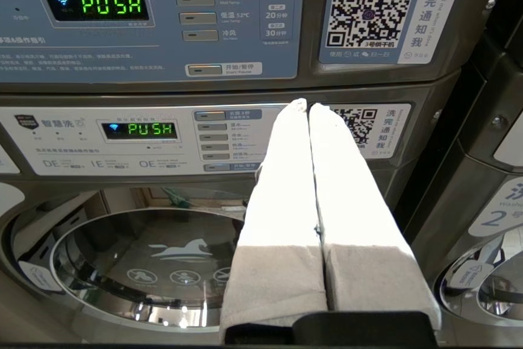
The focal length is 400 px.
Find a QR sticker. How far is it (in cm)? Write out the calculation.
Location: (371, 0)
Edges: (329, 12), (406, 13)
Size in pixels = sqrt((406 - 329)^2 + (13 - 12)^2) = 77 px
Actual size: about 6.1 cm
Depth = focal length * actual size / size in pixels = 400 * 6.1 / 77 = 31.7 cm
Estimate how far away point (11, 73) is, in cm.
32.9
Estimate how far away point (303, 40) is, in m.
0.319
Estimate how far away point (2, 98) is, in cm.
35.2
